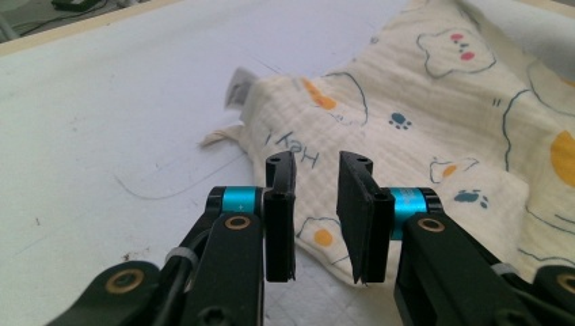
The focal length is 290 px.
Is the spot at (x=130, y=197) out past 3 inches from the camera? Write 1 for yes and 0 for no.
1
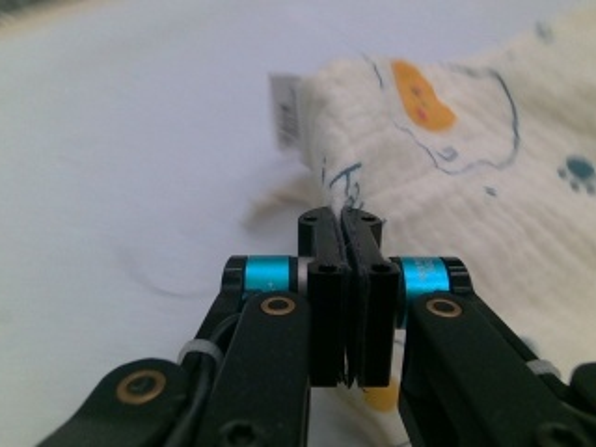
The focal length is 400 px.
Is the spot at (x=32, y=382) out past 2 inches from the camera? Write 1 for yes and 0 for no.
1
